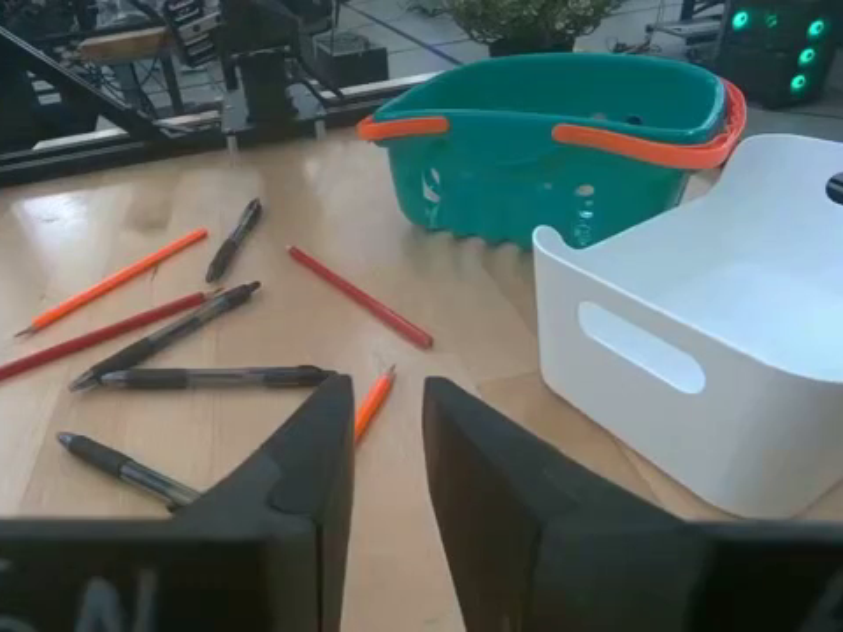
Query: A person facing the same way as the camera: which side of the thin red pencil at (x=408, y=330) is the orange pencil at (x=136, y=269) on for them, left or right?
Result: Left
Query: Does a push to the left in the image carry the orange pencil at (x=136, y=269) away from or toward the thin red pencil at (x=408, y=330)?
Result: Away from
